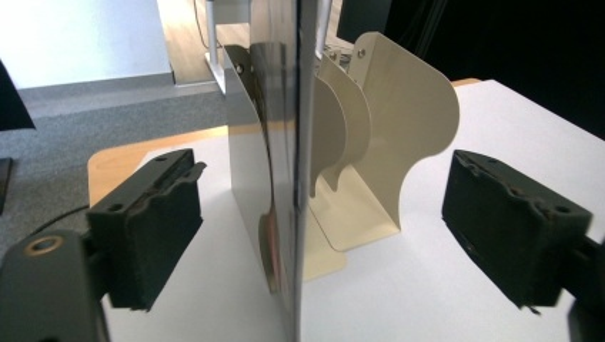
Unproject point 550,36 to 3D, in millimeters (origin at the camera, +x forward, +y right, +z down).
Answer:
(1156, 931, -509)

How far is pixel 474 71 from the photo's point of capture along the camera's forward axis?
151.3 cm

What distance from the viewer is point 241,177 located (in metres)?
0.30

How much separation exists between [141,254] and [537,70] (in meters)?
1.56

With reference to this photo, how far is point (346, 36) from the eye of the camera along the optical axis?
87.19 inches

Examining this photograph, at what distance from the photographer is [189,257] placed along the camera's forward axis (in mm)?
304

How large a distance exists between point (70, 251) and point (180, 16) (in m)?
2.89

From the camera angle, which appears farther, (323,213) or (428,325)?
(323,213)

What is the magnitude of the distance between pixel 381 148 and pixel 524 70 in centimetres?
129.6

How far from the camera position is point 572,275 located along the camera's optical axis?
0.07 m

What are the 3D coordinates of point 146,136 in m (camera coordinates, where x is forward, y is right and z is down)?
(1.407, -0.713, -0.161)

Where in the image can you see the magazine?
(286, 177)

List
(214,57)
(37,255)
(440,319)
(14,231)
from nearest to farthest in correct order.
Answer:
(37,255)
(440,319)
(14,231)
(214,57)

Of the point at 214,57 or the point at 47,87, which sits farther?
the point at 214,57

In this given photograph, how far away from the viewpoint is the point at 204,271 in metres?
0.29

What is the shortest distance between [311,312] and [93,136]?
1.46 m

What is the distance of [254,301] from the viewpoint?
27.9cm

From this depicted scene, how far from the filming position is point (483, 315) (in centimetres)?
29.0
